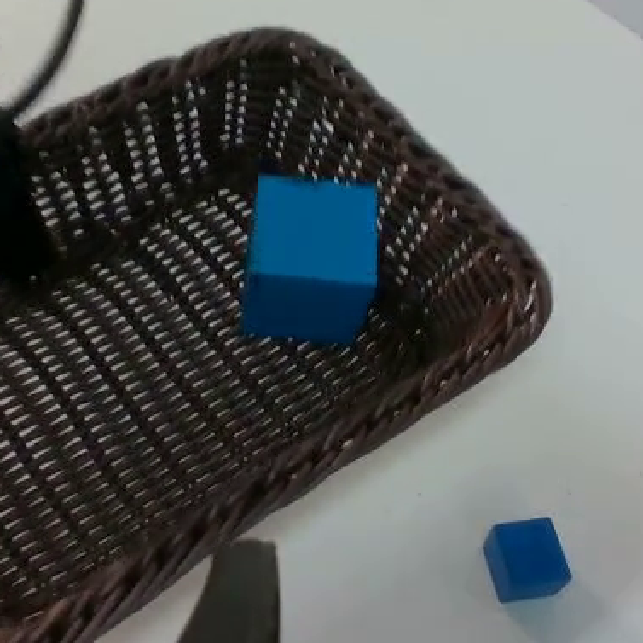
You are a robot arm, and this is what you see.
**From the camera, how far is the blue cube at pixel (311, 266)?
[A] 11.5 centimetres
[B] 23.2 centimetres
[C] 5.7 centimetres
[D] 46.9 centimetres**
[D] 46.9 centimetres

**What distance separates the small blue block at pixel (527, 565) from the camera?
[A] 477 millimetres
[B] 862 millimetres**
[A] 477 millimetres

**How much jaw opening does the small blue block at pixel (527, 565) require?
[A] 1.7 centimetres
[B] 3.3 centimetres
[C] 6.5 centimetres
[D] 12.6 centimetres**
[B] 3.3 centimetres

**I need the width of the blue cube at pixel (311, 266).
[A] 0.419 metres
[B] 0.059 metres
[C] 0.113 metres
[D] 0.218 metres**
[B] 0.059 metres

